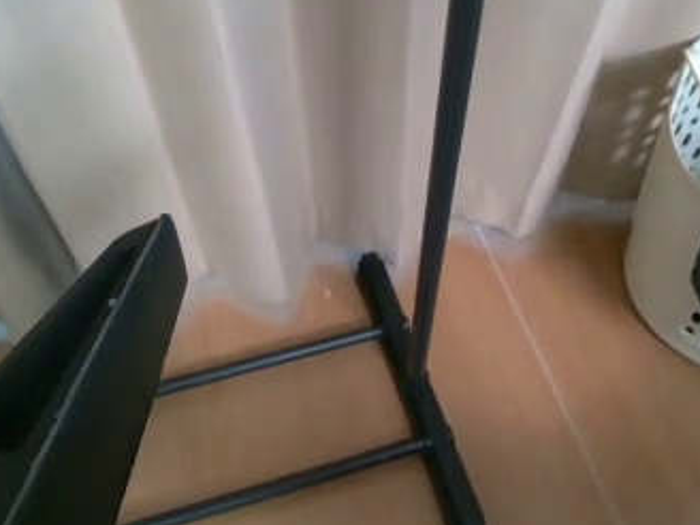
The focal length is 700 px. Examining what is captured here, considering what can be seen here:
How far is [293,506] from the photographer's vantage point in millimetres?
786

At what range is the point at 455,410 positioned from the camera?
856 mm

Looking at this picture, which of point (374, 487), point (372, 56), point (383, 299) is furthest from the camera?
point (383, 299)

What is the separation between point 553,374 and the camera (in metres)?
0.88

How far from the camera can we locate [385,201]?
2.815 feet

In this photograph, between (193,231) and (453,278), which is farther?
(453,278)

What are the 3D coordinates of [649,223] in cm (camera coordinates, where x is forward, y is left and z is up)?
(83.5, -36.6, 4.9)

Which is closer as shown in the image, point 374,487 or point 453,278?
point 374,487

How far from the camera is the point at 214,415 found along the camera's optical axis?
857 mm

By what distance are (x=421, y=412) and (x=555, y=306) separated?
0.866ft

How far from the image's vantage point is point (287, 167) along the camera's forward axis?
78.7cm

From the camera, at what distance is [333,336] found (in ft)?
2.99

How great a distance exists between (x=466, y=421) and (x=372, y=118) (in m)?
0.38

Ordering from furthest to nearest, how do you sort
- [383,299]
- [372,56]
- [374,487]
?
[383,299], [374,487], [372,56]

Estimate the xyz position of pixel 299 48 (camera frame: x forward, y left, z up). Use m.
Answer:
(0.706, 0.049, 0.214)

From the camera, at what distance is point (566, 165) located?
925 millimetres

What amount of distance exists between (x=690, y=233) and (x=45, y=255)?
2.291 feet

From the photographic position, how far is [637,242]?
0.89m

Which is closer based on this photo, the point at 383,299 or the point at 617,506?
the point at 617,506

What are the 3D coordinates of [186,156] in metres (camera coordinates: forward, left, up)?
(0.741, 0.168, 0.110)

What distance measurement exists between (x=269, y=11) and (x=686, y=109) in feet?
1.56

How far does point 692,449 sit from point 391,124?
0.53 metres

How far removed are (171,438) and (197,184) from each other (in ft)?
1.00
